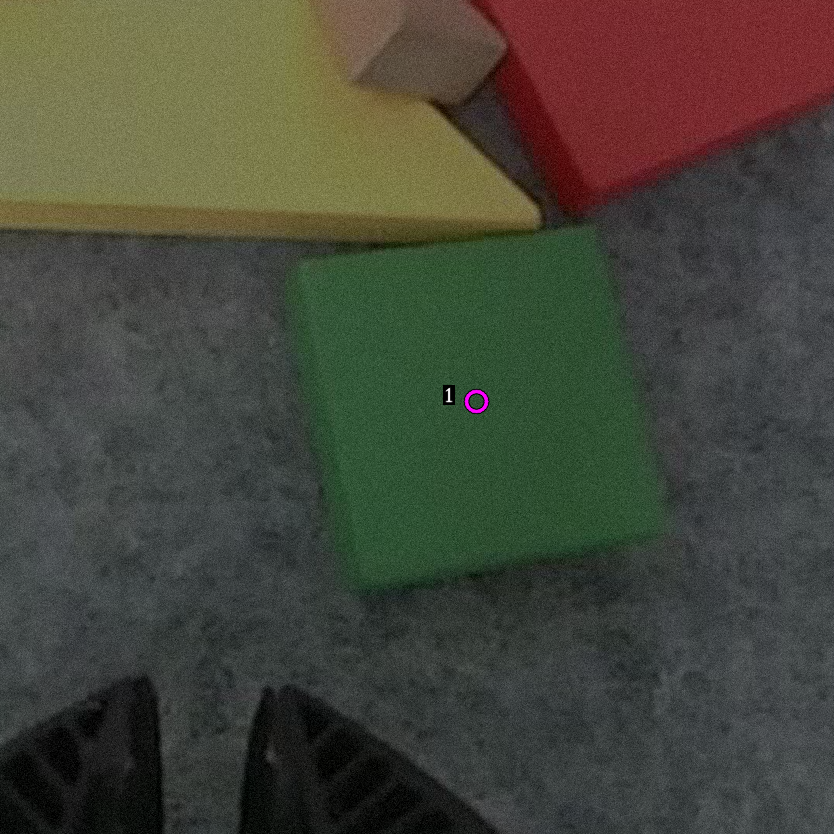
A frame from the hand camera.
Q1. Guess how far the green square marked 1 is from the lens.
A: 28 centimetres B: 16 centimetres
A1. B

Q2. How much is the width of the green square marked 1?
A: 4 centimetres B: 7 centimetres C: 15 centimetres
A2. A

